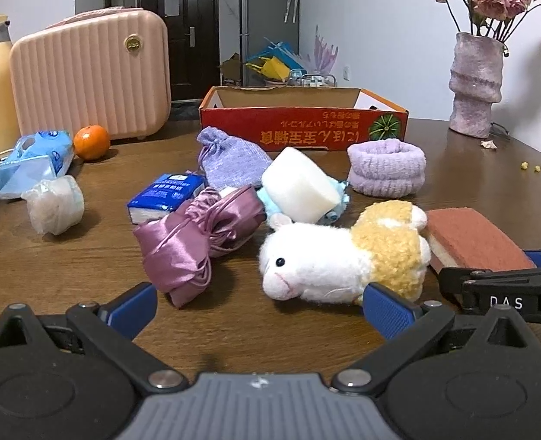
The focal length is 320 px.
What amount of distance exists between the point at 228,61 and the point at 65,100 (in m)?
4.23

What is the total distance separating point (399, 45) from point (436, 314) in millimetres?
1496

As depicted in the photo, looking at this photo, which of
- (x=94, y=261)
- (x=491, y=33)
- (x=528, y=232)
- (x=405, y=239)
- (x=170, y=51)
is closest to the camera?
(x=405, y=239)

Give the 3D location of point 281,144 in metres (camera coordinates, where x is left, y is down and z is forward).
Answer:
(-0.017, -0.115, 0.483)

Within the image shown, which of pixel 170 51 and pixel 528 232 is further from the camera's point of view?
pixel 170 51

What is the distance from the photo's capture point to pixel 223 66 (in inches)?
167.65

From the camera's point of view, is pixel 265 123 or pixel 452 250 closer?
pixel 452 250

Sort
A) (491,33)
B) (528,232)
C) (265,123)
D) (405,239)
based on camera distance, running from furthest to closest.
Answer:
(491,33)
(265,123)
(528,232)
(405,239)

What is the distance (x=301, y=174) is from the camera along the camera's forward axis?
9.12 inches

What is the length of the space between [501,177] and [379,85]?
4.036 feet

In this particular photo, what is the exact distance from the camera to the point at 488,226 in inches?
9.42

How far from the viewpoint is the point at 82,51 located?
42.6cm

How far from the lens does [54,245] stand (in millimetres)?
273

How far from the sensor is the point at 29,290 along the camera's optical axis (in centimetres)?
21.8

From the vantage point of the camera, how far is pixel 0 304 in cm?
19.7

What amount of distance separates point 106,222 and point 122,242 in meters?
0.05

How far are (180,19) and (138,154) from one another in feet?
14.94

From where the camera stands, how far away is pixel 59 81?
1.447ft

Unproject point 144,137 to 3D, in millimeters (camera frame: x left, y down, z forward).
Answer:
(234, -151, 553)

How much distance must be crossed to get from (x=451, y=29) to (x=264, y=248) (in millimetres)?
1148

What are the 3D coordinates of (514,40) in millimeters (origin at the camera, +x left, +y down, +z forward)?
(-691, -489, 601)

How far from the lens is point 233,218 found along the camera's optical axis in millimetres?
246
